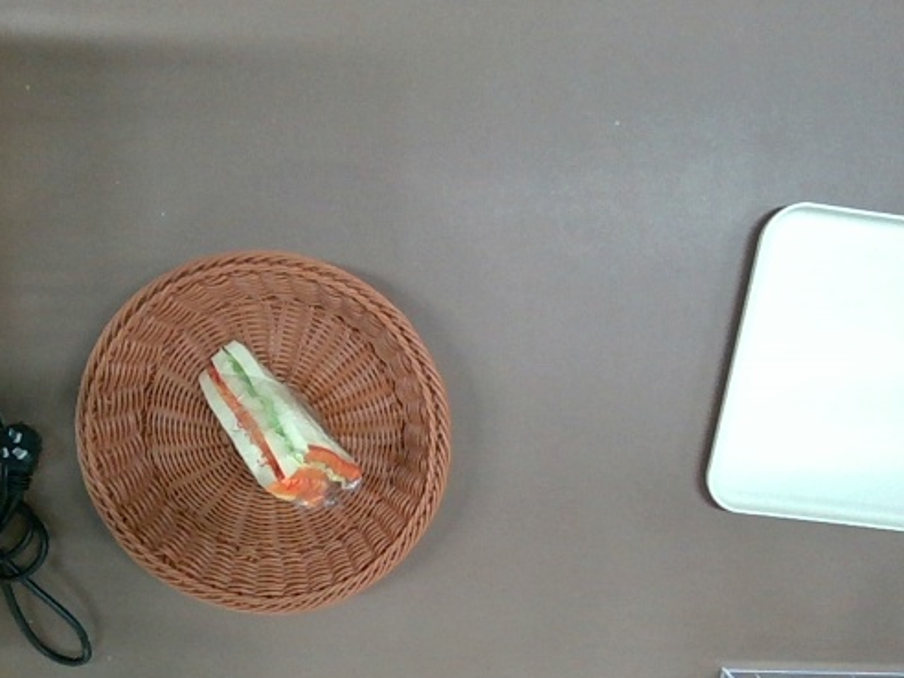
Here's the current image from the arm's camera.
Which side should I shove the sandwich from, right or left, so it slides out of the frame across the more distant side edge?
left
Would someone be mistaken to describe the basket @ x=147, y=513 as bigger than the sandwich?
no
